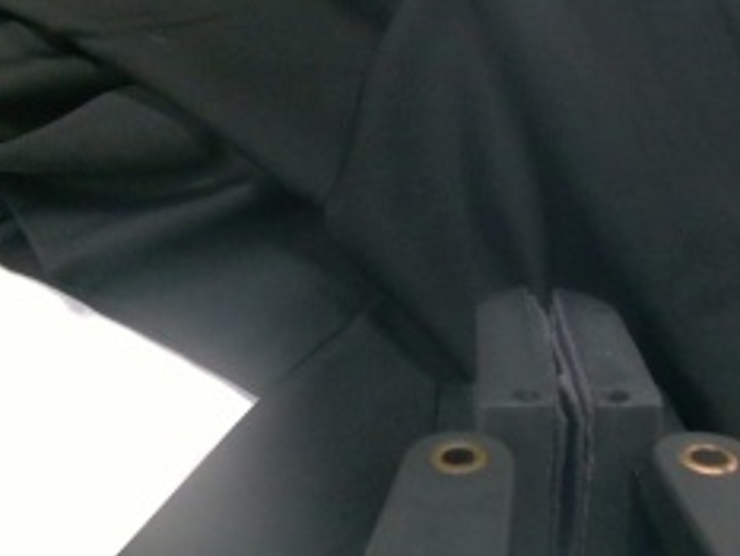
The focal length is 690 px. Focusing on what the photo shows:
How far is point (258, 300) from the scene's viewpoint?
0.13 m

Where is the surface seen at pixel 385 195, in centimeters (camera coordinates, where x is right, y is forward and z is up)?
(0.3, 12.8, 1.5)

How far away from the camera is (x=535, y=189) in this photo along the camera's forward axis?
0.12 metres

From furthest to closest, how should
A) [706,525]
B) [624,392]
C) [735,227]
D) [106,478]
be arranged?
[106,478]
[735,227]
[624,392]
[706,525]

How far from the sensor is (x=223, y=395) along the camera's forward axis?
126 millimetres

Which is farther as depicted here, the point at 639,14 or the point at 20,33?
the point at 20,33

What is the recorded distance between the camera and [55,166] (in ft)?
0.47

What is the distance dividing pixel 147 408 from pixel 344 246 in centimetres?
5.0

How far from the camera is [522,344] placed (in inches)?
3.61

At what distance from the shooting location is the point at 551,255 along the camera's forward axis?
11.9 centimetres

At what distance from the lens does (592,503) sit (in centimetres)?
7.9

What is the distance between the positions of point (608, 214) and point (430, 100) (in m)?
0.04

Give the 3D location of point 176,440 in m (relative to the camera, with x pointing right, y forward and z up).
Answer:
(-0.036, 0.135, -0.031)

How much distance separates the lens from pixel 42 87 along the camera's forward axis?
157 millimetres

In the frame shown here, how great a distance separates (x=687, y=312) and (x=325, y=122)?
80 millimetres

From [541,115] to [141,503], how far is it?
99 mm

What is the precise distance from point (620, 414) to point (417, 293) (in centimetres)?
4.9

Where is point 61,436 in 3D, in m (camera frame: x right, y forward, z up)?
(-0.057, 0.139, -0.030)

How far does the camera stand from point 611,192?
0.362 ft

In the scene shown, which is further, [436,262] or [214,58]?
[214,58]

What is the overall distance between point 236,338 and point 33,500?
47mm

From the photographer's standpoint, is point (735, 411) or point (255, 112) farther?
point (255, 112)

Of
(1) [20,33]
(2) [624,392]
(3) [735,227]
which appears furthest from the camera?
(1) [20,33]
